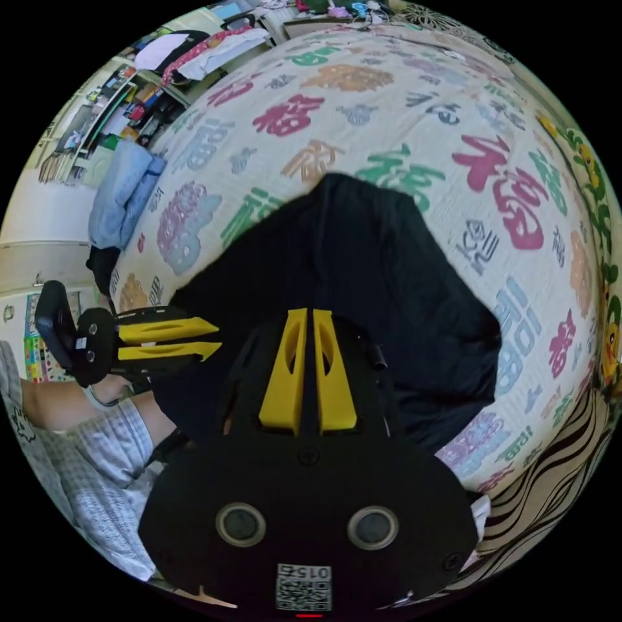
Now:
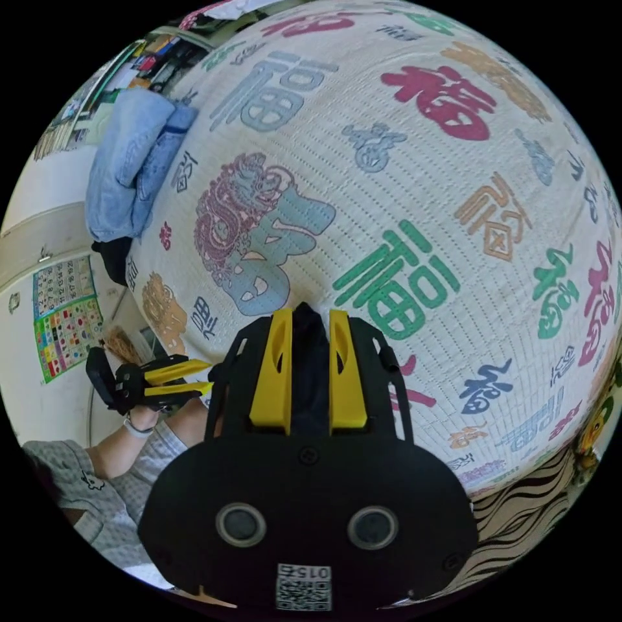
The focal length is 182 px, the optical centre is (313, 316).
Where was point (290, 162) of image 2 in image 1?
[206, 181]
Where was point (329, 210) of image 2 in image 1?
[220, 199]
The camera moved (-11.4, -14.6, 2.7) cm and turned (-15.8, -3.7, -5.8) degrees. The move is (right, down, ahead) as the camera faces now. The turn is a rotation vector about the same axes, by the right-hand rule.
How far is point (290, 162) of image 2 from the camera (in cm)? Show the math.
Same point in image 1: (206, 181)
Lens distortion: too large to triangulate
Depth ~ 13.0 cm
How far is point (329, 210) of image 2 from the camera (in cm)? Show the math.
Same point in image 1: (220, 199)
Lens distortion: too large to triangulate
Depth ~ 13.6 cm
